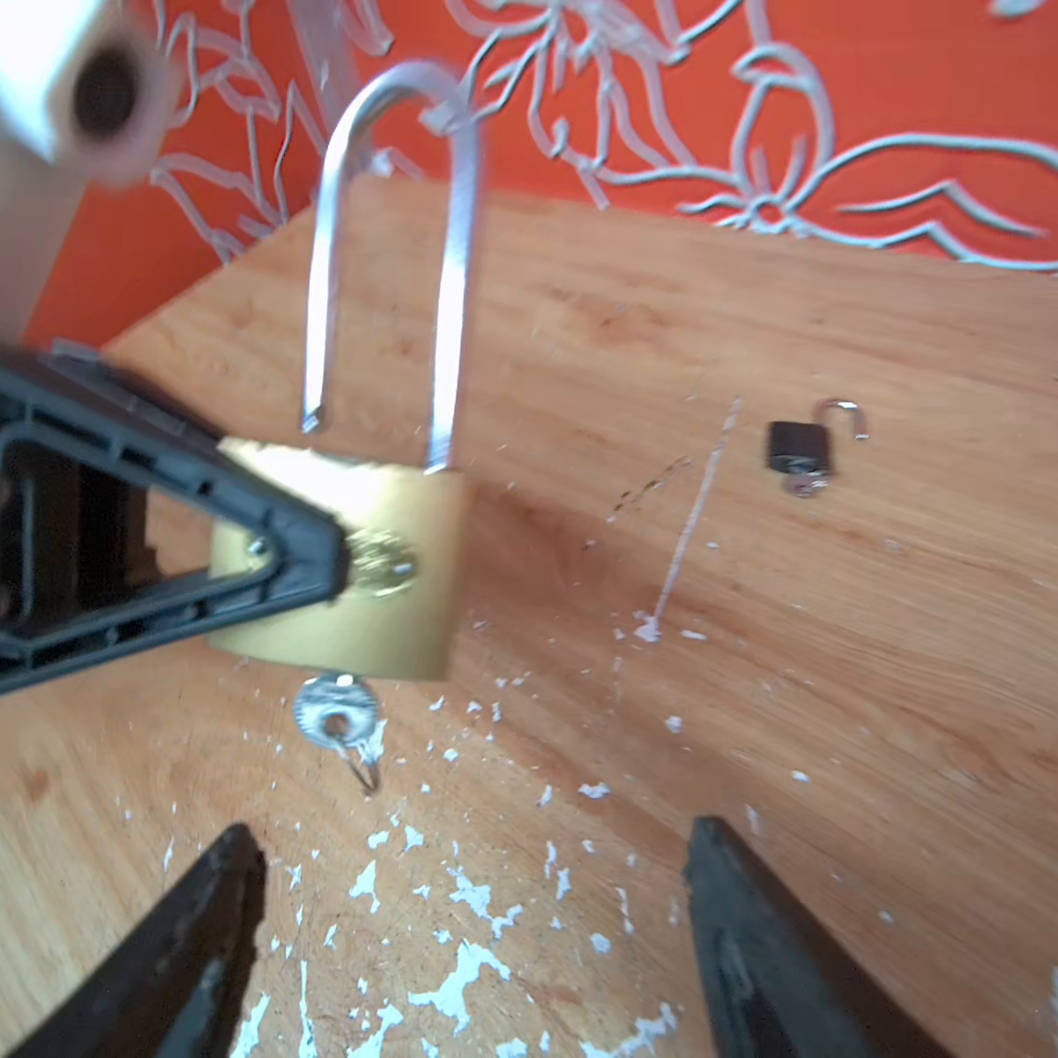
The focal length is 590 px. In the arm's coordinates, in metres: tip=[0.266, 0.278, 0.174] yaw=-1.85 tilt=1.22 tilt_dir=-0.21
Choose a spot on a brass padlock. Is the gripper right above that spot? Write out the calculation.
Brass padlock: at (411, 512)
Spot straight below the gripper: (558, 984)
Gap right in the image ≈ -0.010 m
Gap up in the image ≈ 0.060 m
Image right, in the arm's axes = (cos(yaw), sin(yaw)) = (cos(-1.85), sin(-1.85)) = (-0.276, -0.961)
Image up, in the arm's axes = (-sin(yaw), cos(yaw)) = (0.961, -0.276)
Move = gap right × image right + gap up × image up = -0.010 × (-0.276, -0.961) + 0.060 × (0.961, -0.276) = (0.060, -0.007) m
Goal = tip + move = (0.266, 0.278) + (0.060, -0.007) = (0.326, 0.271) m
Length of the move = √(0.060² + (-0.007)²) = 0.060 m
Lined up (within 0.02 m)? 0.060 ≥ 0.02, so no
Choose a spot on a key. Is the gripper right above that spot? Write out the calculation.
Key: at (339, 715)
Spot straight below the gripper: (558, 984)
Gap right in the image ≈ -0.036 m
Gap up in the image ≈ 0.036 m
Image right, in the arm's axes = (cos(yaw), sin(yaw)) = (cos(-1.85), sin(-1.85)) = (-0.276, -0.961)
Image up, in the arm's axes = (-sin(yaw), cos(yaw)) = (0.961, -0.276)
Move = gap right × image right + gap up × image up = -0.036 × (-0.276, -0.961) + 0.036 × (0.961, -0.276) = (0.045, 0.025) m
Goal = tip + move = (0.266, 0.278) + (0.045, 0.025) = (0.311, 0.303) m
Length of the move = √(0.045² + 0.025²) = 0.051 m
Lined up (within 0.02 m)? 0.051 ≥ 0.02, so no
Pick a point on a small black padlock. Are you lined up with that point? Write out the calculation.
Small black padlock: at (799, 446)
Spot straight below the gripper: (558, 984)
Gap right in the image ≈ 0.159 m
Gap up in the image ≈ 0.219 m
Image right, in the arm's axes = (cos(yaw), sin(yaw)) = (cos(-1.85), sin(-1.85)) = (-0.276, -0.961)
Image up, in the arm's axes = (-sin(yaw), cos(yaw)) = (0.961, -0.276)
Move = gap right × image right + gap up × image up = 0.159 × (-0.276, -0.961) + 0.219 × (0.961, -0.276) = (0.167, -0.213) m
Goal = tip + move = (0.266, 0.278) + (0.167, -0.213) = (0.433, 0.065) m
Length of the move = √(0.167² + (-0.213)²) = 0.271 m
Lined up (within 0.02 m)? 0.271 ≥ 0.02, so no
